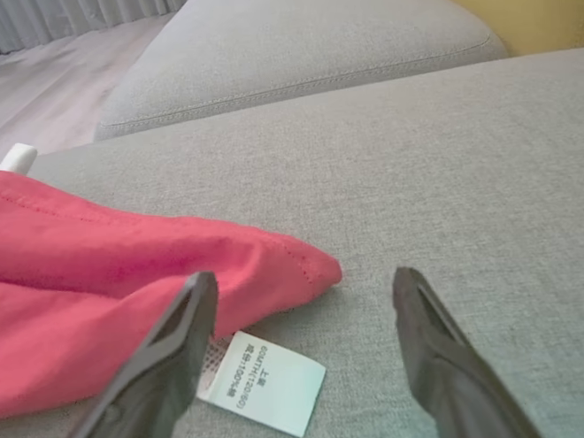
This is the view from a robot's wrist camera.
From the camera's point of view, is the point at (563, 221) or the point at (131, 186) farther away?

point at (131, 186)

Pick the nearer of the point at (134, 285) and the point at (15, 365).

point at (15, 365)

Estimate the distance from the camera to the point at (467, 88). Measure in centimeters.

31.8

For this photo, is the point at (457, 99) or the point at (202, 313) closer to the camera?

point at (202, 313)

Let me check the distance from the point at (131, 186) to the point at (467, 88). Measure in centimeters.

24.3

